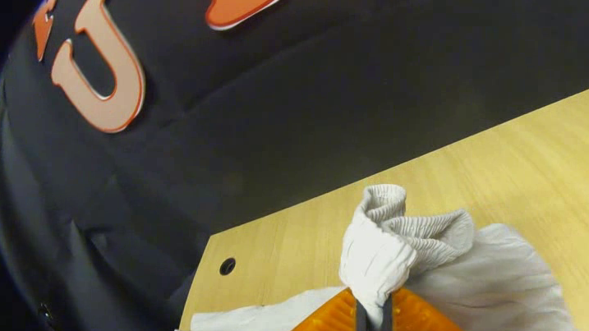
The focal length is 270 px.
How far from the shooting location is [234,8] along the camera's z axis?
0.929ft

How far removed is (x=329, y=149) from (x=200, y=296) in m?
0.498

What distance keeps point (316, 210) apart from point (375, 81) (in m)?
0.300

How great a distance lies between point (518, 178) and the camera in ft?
0.903

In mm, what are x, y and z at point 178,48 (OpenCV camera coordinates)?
(-188, -192, 336)

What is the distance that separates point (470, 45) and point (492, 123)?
18.8 centimetres

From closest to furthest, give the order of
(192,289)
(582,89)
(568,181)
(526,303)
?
(526,303) → (568,181) → (582,89) → (192,289)

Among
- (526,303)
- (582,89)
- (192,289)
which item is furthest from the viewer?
(192,289)

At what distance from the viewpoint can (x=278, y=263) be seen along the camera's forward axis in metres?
0.467

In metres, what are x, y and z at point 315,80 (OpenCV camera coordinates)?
(0.025, -0.136, 0.354)

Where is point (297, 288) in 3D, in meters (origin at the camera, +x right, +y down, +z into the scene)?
(-0.006, 0.226, 0.392)

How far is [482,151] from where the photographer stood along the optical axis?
1.183 ft

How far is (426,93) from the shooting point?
34.8cm

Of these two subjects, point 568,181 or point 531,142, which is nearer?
point 568,181

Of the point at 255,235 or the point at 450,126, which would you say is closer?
the point at 450,126

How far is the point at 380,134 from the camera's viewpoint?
0.415 metres

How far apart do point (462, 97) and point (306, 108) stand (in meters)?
0.249

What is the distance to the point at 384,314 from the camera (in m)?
0.097

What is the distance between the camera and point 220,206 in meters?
0.596

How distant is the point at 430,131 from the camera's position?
15.83 inches

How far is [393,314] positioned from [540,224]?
0.271 m

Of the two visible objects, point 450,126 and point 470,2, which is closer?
point 470,2

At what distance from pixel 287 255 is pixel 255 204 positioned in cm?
15.9
